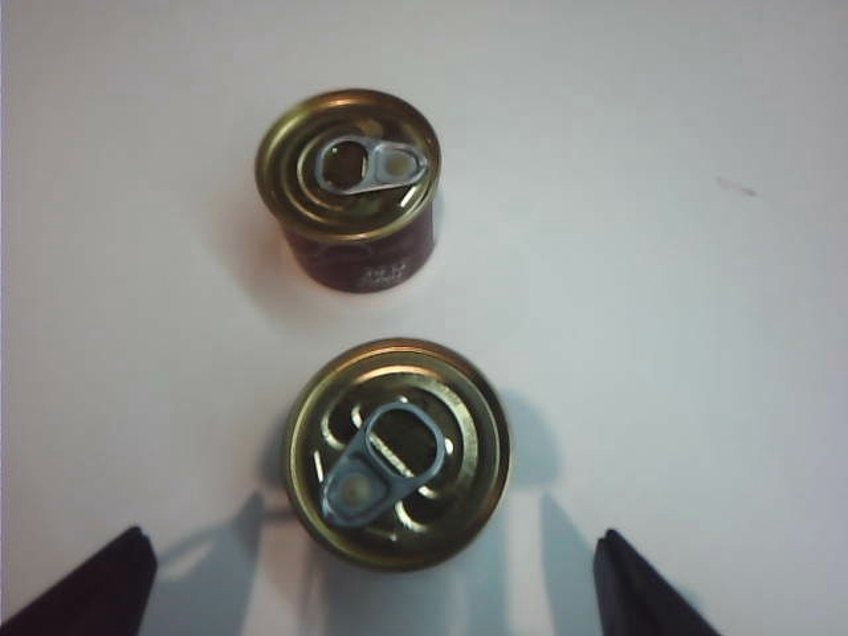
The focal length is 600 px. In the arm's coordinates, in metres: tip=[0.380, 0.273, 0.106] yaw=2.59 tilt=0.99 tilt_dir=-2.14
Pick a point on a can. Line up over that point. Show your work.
Can: at (349, 162)
Going straight down, the gripper lands at: (387, 565)
Error right in the image ≈ -0.018 m
Error up in the image ≈ 0.112 m
Image right, in the arm's axes = (cos(yaw), sin(yaw)) = (cos(2.59), sin(2.59)) = (-0.852, 0.524)
Image up, in the arm's axes = (-sin(yaw), cos(yaw)) = (-0.524, -0.852)
Move = error right · image right + error up · image up = -0.018 · (-0.852, 0.524) + 0.112 · (-0.524, -0.852) = (-0.043, -0.105) m
Goal = tip + move = (0.380, 0.273) + (-0.043, -0.105) = (0.337, 0.168) m
Distance to move = √((-0.043)² + (-0.105)²) = 0.113 m
Lined up before the move (within 0.02 m)? 0.113 ≥ 0.02, so no
